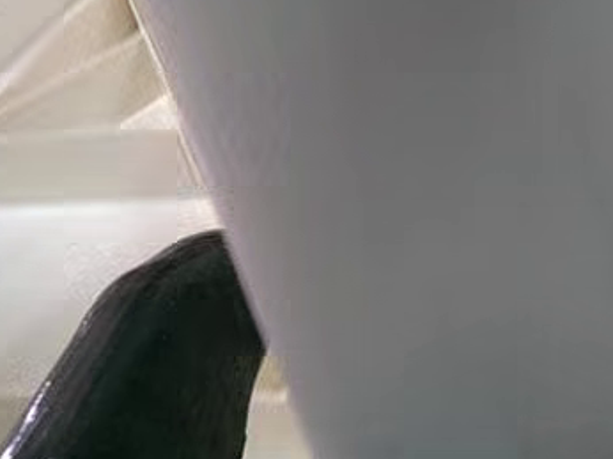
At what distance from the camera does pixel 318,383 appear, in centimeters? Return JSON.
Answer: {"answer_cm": 6.5}
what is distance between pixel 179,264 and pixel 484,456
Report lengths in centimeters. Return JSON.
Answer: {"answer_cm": 3.7}
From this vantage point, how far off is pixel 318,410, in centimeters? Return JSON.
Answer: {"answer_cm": 6.7}
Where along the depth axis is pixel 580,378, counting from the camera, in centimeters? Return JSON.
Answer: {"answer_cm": 6.1}
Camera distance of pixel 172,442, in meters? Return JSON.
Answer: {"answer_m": 0.071}
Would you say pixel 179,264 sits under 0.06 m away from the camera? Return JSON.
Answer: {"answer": false}
